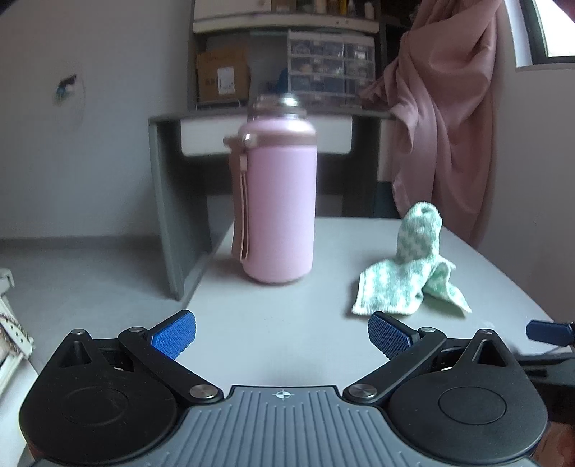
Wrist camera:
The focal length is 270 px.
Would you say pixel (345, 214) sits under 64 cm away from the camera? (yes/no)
No
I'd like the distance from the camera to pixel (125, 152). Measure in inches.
About 56.8 in from the camera.
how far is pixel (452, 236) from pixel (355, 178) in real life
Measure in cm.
approx 85.0 cm
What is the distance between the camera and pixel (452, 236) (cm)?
It's 45.2 cm away.
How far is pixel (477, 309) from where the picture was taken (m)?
0.246 m or so.
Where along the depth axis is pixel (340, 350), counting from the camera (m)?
Approximately 0.214 m.
